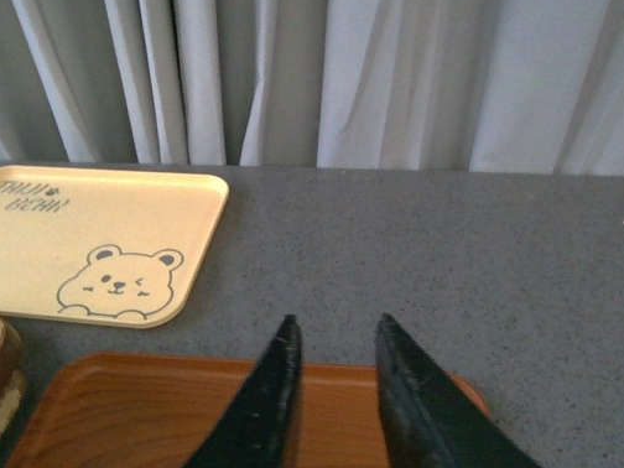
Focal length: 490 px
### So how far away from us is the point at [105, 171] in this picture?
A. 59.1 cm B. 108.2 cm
A

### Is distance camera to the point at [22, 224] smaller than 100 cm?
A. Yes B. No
A

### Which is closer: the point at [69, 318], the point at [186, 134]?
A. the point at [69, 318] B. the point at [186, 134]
A

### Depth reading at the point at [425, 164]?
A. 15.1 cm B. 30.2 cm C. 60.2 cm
C

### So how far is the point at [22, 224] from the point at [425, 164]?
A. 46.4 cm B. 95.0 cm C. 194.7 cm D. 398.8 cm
A

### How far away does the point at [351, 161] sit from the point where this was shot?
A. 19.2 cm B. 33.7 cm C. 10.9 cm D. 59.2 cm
D

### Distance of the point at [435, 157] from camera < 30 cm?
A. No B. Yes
A

